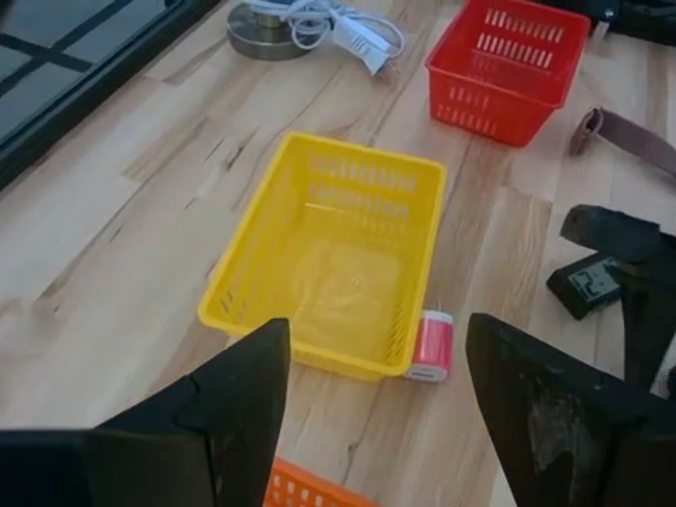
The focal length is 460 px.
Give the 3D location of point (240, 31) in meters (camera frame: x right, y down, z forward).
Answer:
(-0.099, -0.224, 0.462)

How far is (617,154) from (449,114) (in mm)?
153

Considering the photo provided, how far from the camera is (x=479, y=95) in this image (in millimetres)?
369

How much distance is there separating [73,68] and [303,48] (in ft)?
5.927

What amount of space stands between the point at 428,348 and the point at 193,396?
21.0 centimetres

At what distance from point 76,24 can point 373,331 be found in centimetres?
237.0

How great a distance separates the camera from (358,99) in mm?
434

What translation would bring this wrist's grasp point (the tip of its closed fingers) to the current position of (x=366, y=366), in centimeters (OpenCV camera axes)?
(0.3, 3.5, 11.4)

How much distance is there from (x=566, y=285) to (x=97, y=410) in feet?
1.001

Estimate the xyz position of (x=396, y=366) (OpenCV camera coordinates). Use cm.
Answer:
(2.9, 5.6, 22.3)

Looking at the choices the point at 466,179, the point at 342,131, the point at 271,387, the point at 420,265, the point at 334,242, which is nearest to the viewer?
the point at 271,387

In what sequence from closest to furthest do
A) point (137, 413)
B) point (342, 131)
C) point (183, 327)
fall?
point (137, 413), point (183, 327), point (342, 131)

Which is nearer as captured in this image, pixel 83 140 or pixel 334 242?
pixel 334 242

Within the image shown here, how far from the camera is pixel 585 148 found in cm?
39.7

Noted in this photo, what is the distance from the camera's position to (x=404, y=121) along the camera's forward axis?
417mm

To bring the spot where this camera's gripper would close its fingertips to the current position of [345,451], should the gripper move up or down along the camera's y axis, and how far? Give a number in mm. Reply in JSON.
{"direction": "down", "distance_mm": 91}

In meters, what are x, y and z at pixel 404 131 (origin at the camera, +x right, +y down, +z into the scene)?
(0.060, -0.109, 0.409)

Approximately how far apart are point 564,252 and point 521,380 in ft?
0.956

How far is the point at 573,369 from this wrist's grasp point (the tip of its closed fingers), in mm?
44

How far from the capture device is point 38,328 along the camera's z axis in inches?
11.42

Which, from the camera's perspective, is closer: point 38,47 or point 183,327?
point 183,327

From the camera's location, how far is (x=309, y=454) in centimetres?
25.3

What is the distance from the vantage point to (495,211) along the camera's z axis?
0.358 meters

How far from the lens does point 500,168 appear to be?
38.6 cm

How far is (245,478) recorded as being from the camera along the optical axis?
0.235ft

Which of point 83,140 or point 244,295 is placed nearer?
point 244,295

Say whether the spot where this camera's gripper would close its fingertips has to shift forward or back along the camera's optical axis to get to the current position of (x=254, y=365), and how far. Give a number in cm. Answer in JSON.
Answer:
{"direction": "back", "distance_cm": 3.2}
